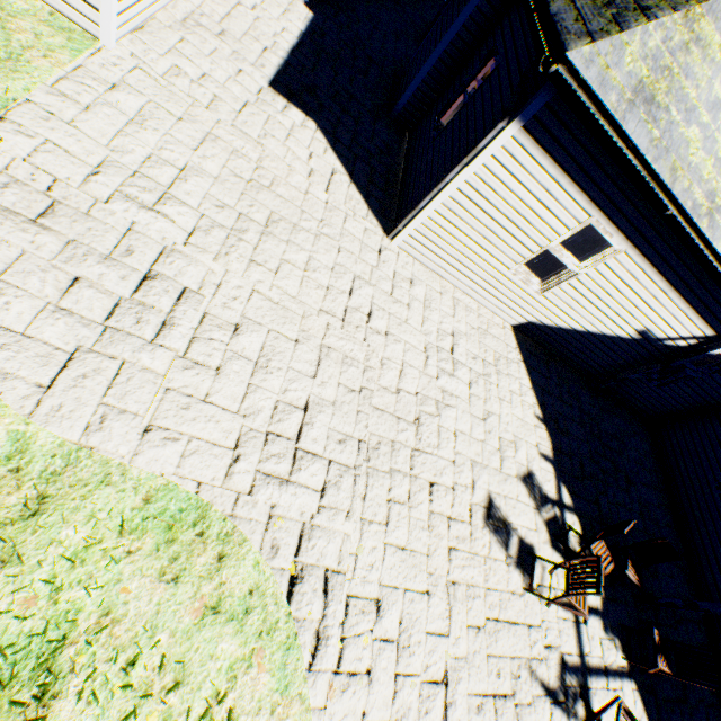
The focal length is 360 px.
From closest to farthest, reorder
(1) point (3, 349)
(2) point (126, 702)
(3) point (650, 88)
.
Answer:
(2) point (126, 702)
(1) point (3, 349)
(3) point (650, 88)

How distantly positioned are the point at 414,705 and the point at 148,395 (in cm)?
429

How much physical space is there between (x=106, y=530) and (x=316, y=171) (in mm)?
5919

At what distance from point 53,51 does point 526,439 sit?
9023 mm

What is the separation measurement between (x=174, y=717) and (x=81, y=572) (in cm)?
133

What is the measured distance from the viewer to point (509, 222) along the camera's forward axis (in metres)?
6.07

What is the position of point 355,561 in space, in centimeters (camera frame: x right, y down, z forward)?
(-6, 228, 409)

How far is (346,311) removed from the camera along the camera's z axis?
547 cm

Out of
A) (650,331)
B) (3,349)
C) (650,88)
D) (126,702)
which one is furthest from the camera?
(650,331)

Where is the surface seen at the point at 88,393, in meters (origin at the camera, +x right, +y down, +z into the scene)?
(-2.46, 0.30, 3.27)

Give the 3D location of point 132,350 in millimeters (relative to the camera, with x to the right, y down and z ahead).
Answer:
(-2279, -96, 3602)

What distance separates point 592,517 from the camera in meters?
7.18

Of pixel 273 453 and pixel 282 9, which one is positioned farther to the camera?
pixel 282 9

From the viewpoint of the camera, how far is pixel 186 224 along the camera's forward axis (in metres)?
4.48

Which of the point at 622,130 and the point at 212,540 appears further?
the point at 622,130

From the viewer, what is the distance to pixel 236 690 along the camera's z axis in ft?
10.1

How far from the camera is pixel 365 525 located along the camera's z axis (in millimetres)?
4332

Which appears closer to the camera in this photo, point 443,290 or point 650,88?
point 650,88

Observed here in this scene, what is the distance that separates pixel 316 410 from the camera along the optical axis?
14.9ft

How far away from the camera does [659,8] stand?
446 cm

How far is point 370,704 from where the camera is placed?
143 inches

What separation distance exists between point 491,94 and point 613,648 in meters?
9.38

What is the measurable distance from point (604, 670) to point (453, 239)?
7.50 meters
